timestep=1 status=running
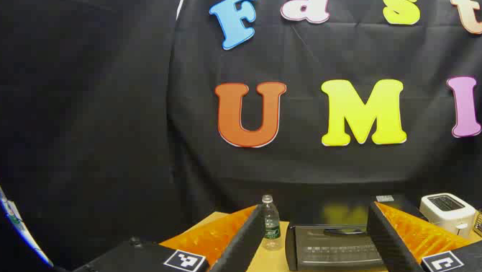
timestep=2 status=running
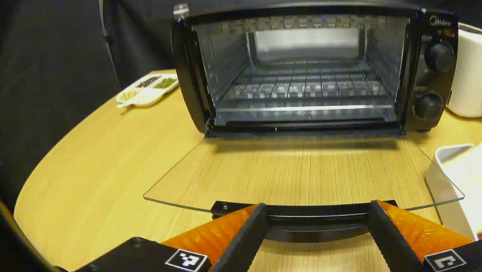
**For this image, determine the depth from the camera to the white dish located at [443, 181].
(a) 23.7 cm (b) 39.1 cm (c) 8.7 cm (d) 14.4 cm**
(d)

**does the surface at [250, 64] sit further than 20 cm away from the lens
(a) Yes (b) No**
(a)

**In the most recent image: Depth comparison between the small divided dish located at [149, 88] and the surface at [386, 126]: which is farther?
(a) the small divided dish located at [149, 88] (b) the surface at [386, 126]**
(a)

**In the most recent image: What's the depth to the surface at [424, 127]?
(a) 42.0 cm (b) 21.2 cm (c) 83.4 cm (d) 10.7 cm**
(b)

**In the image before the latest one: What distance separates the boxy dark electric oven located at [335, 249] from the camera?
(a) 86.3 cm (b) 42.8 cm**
(b)

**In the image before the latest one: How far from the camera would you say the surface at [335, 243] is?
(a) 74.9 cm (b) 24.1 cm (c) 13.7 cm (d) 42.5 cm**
(d)

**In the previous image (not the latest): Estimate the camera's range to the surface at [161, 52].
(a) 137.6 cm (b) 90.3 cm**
(b)

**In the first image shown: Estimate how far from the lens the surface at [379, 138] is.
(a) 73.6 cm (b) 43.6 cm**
(a)

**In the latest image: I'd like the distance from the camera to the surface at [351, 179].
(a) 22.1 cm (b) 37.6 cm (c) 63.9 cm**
(a)

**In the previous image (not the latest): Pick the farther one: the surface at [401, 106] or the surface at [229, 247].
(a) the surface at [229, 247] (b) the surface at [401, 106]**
(b)

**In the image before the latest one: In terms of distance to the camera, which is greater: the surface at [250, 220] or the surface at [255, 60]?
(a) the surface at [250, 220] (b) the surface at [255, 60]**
(b)

